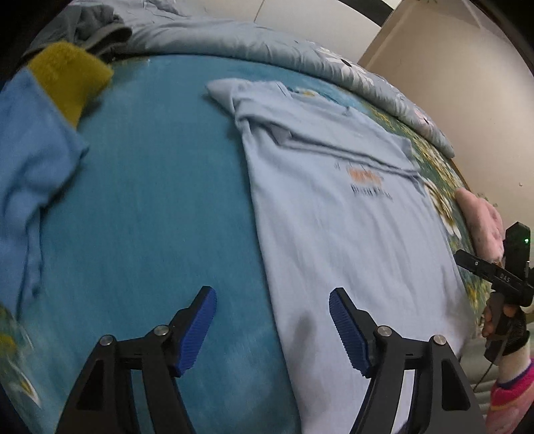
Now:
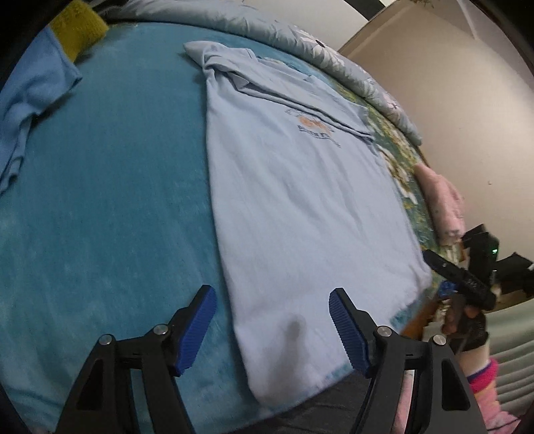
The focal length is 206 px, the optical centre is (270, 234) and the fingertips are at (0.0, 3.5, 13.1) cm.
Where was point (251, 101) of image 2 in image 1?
[297, 159]
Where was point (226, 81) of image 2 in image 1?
[265, 135]
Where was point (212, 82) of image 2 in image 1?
[249, 139]
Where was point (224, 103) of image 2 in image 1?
[267, 169]
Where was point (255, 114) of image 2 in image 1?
[303, 177]
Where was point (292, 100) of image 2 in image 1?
[338, 148]
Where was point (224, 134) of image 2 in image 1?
[274, 218]
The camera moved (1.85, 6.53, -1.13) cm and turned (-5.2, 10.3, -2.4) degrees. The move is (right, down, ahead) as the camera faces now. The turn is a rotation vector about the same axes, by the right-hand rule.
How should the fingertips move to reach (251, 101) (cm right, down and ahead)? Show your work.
In image 1: (297, 159)
Lens distortion: too large to triangulate
Depth by eye ≈ 21.3 cm
Right of the camera ≈ -2.3 cm
Down from the camera ≈ -16.2 cm
Offset = (right, down, depth) − fingertips = (-2.3, -16.2, 21.3) − (0.0, 3.5, 13.1) = (-2.3, -19.7, 8.2) cm
Between the fingers? no
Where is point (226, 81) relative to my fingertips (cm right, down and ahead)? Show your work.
In image 1: (265, 135)
Lens distortion: too large to triangulate
Depth by eye ≈ 20.0 cm
Right of the camera ≈ -5.5 cm
Down from the camera ≈ -19.1 cm
Offset = (right, down, depth) − fingertips = (-5.5, -19.1, 20.0) − (0.0, 3.5, 13.1) = (-5.5, -22.6, 6.9) cm
Between the fingers? no
